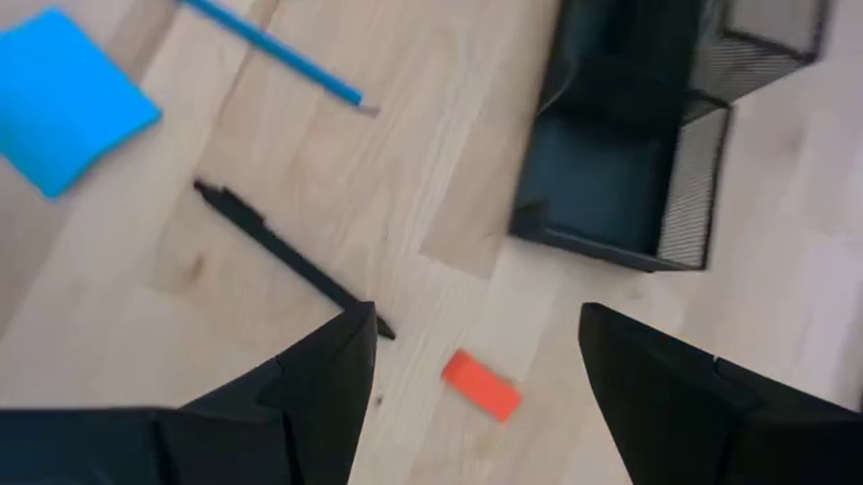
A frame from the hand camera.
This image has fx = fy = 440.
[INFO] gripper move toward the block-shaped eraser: 19 millimeters to the right; 121 millimeters down; 126 millimeters forward.
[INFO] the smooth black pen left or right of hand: Left.
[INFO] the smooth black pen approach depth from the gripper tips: 139 millimeters.
